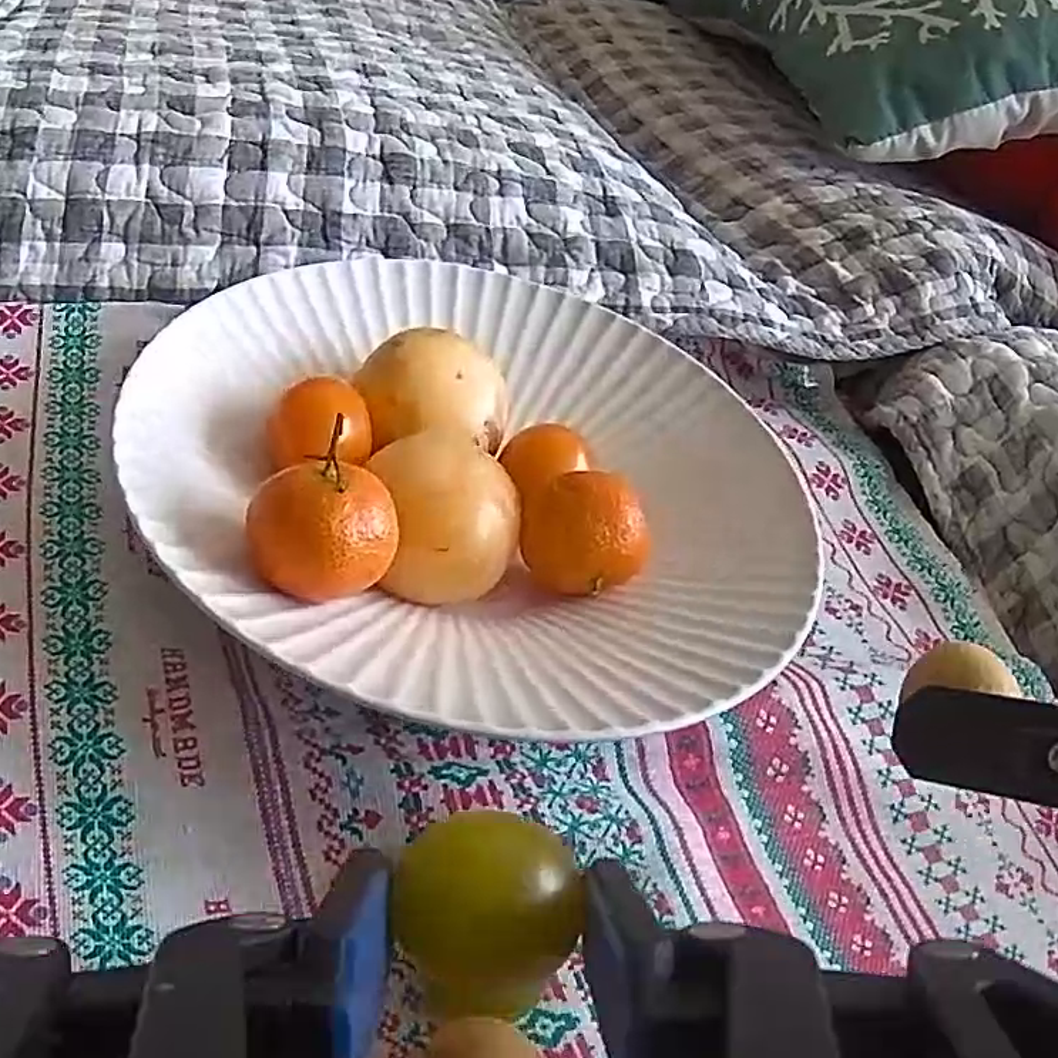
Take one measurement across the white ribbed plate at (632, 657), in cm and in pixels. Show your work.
Actual size ≈ 20.8 cm
Edge pixels: (123, 385), (816, 616)
Apparent size = √((816 - 123)² + (616 - 385)²) = 730 px
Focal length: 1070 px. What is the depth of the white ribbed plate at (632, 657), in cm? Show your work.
Distance from the camera = focal length × actual size / apparent size = 1070 × 20.8 / 730 = 30.5 cm
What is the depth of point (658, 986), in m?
0.105
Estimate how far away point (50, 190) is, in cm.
34.7
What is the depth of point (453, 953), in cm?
14.3
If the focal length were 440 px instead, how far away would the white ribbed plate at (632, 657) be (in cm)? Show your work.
Distance from the camera = focal length × actual size / apparent size = 440 × 20.8 / 730 = 12.5 cm
